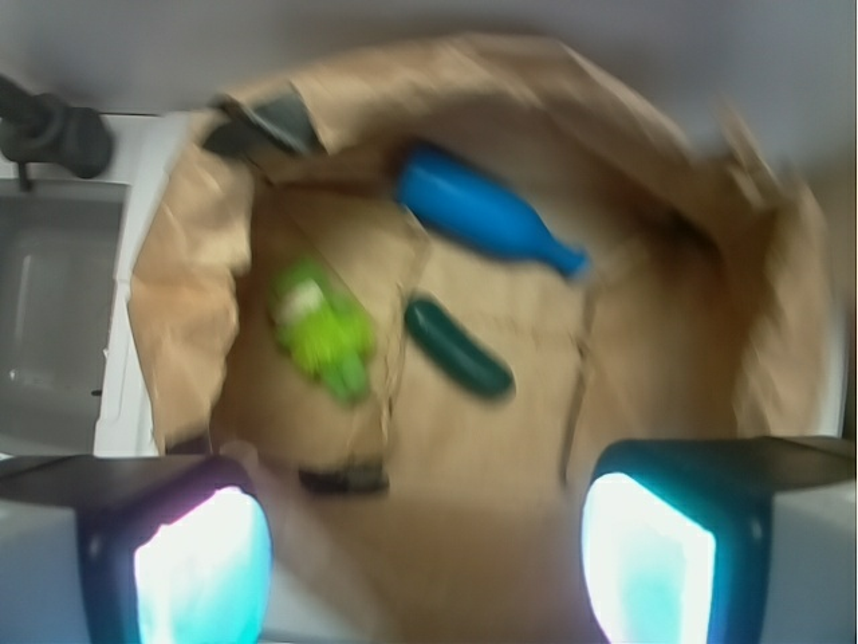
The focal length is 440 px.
Input: What distance separates the blue bottle seen at (485, 213) from the camera?
1) 23.5 centimeters
2) 9.7 centimeters
3) 15.1 centimeters
4) 36.7 centimeters
Output: 1
Input: How far back from the lens is the brown paper bag seen at (699, 349)?
1) 17.2 centimeters
2) 12.2 centimeters
3) 24.3 centimeters
Output: 3
Input: How much jaw opening does the plastic pickle seen at (460, 349) require?
1) 2.5 centimeters
2) 1.2 centimeters
3) 0.6 centimeters
Output: 1
Input: How far back from the lens is the lime-green plush toy seen at (322, 329)?
1) 14.4 centimeters
2) 22.2 centimeters
Output: 2
Input: I need the length of the plastic pickle seen at (460, 349).
1) 11.8 centimeters
2) 7.2 centimeters
Output: 2
Input: How far off is the plastic pickle seen at (460, 349) from whoever took this picture?
1) 15.5 centimeters
2) 6.6 centimeters
3) 23.8 centimeters
4) 10.1 centimeters
Output: 3
